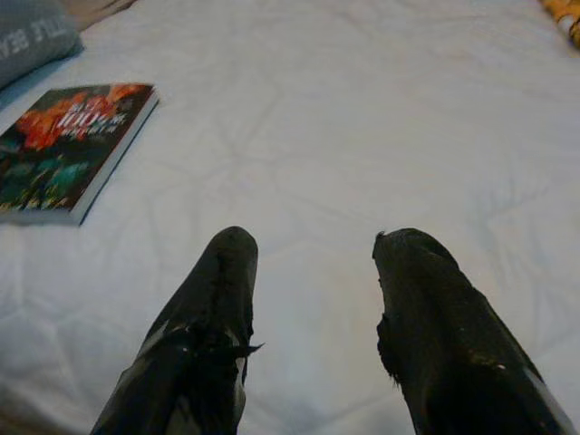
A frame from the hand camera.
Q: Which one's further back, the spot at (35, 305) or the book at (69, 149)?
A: The book at (69, 149)
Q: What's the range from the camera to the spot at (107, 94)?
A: About 43 cm
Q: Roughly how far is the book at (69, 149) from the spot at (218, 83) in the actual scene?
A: About 19 cm
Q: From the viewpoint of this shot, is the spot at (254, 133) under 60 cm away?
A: Yes
